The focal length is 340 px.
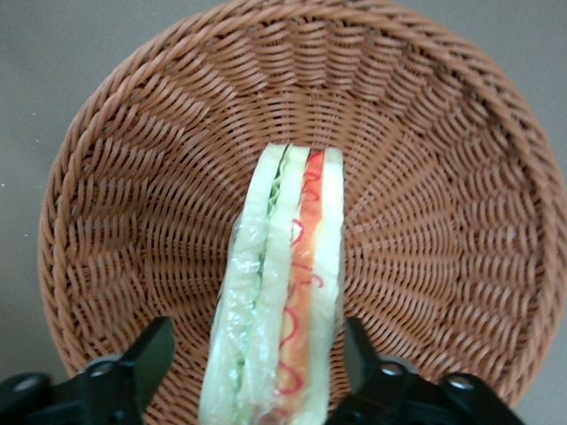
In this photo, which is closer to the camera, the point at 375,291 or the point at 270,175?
the point at 270,175

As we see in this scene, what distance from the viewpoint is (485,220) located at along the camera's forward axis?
0.217m

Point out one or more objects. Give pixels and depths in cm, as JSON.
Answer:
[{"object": "sandwich", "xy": [283, 283], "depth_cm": 14.7}]

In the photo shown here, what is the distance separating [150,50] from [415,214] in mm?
183

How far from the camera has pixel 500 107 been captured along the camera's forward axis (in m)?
0.178

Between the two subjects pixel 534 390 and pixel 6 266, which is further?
pixel 534 390

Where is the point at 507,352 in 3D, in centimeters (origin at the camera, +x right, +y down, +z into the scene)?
(13.2, 8.1, 20.3)

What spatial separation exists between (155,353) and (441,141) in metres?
0.200

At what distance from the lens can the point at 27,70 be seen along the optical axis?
0.732 ft

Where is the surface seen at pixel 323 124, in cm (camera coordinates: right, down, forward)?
(2.4, -5.9, 22.0)

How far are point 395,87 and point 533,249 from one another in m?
0.123

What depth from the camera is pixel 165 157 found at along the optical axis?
0.225 metres

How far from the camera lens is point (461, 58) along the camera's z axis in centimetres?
17.6

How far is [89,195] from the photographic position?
0.194 meters

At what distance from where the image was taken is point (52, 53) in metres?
0.222

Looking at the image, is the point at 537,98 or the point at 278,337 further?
the point at 537,98

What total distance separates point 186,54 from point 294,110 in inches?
2.86

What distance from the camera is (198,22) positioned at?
171mm
